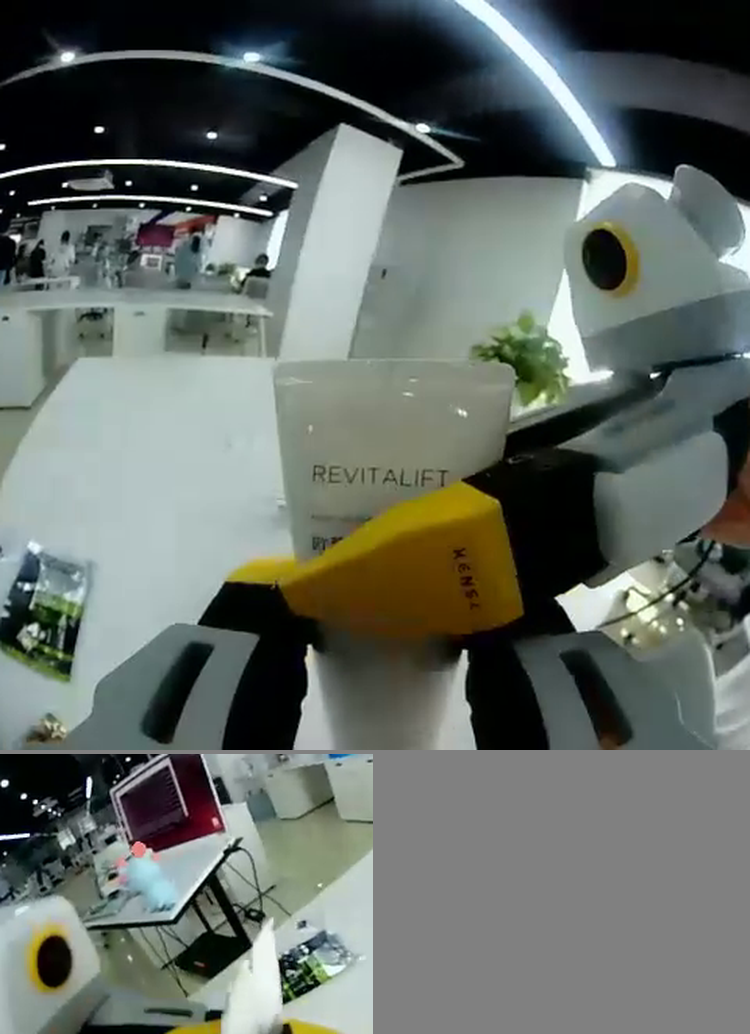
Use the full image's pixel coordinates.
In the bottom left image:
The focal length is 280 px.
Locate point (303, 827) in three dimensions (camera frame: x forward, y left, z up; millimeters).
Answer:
(3162, -1401, 829)

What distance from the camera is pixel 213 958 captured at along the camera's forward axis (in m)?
1.70

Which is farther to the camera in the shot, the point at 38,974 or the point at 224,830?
the point at 224,830

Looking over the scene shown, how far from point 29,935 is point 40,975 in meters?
0.02

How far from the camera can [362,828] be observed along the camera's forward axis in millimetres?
2404

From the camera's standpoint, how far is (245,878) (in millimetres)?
2138

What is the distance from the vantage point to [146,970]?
2.18 m

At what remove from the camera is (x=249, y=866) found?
2111mm

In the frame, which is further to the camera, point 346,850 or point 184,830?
point 346,850

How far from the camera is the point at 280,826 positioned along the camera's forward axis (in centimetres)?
361.1

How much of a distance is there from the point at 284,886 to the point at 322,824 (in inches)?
52.49

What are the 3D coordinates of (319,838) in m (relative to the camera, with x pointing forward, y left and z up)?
(2.680, -1.374, 0.600)

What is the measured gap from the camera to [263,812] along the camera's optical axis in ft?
13.68

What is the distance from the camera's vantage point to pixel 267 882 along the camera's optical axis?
223.9cm

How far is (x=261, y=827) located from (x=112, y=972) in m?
2.88

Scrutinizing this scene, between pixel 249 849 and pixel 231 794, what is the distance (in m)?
2.75

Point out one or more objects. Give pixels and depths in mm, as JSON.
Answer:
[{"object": "green packet", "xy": [310, 964], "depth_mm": 426}]

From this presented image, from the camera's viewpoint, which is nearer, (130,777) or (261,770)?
(130,777)
